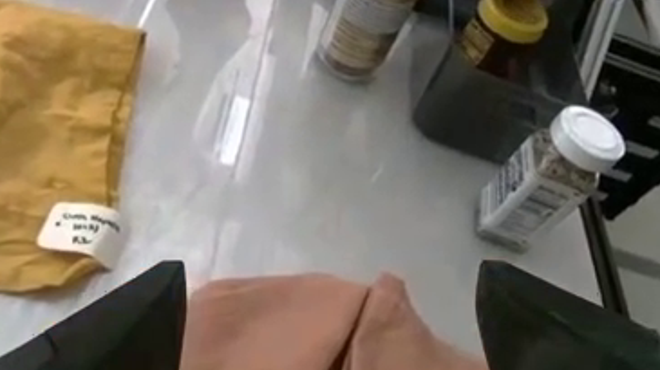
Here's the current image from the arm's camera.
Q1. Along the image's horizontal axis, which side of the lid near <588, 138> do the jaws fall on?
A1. Left

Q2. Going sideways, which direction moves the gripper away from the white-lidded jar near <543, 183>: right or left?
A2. Left

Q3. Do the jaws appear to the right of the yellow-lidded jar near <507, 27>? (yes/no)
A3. No

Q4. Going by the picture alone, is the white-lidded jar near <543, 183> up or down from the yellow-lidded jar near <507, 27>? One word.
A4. Down

